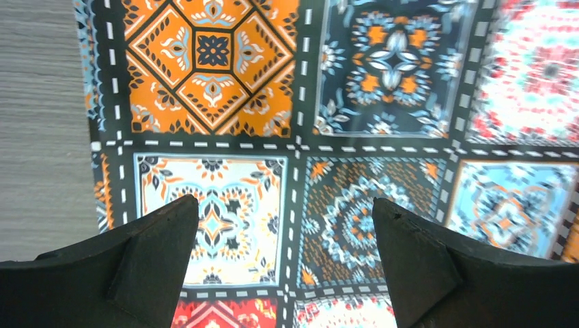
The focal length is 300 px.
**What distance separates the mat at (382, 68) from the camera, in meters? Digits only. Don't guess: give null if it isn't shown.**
0.195

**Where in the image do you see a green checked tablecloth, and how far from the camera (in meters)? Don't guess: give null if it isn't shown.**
null

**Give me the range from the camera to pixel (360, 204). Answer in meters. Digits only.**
0.222

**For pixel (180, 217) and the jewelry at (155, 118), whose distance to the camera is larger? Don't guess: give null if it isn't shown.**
null

